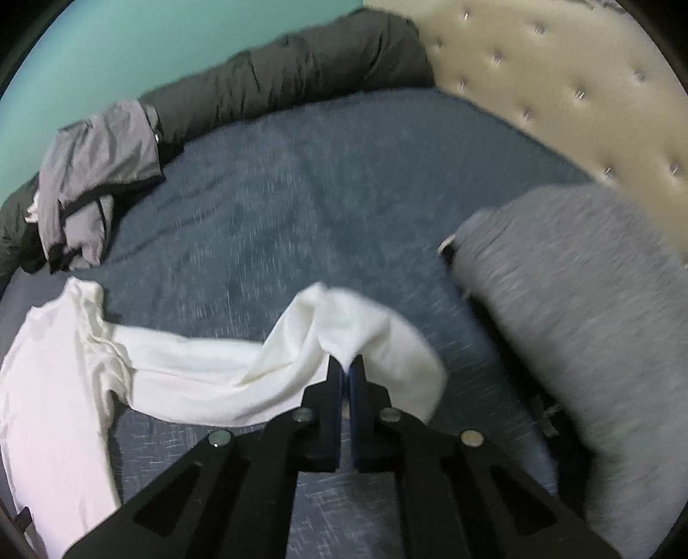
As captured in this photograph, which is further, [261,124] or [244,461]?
[261,124]

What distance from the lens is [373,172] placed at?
32.3 cm

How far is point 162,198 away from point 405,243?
0.413 m

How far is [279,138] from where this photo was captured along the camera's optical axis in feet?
1.370

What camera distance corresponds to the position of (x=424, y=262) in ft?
0.758

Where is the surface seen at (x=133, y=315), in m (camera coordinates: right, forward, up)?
(-0.239, 0.230, -0.023)

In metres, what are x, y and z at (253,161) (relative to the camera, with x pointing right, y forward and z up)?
(-0.150, 0.382, 0.224)

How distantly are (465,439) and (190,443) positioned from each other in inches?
7.88

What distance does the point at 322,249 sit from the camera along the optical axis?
0.254 m

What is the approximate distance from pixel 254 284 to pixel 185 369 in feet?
0.330

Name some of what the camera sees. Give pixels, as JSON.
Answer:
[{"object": "grey knit garment", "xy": [594, 310]}, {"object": "tufted cream headboard", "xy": [581, 86]}, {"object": "dark rolled quilt", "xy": [301, 65]}, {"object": "grey jacket", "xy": [95, 181]}]

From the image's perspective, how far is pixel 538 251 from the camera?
13.7 cm

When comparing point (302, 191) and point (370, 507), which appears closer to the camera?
point (370, 507)

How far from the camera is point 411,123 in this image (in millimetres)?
393

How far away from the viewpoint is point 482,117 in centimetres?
38.7

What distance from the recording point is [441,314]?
19.9 centimetres

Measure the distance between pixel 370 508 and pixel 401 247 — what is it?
21.9cm

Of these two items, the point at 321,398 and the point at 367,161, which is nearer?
the point at 321,398
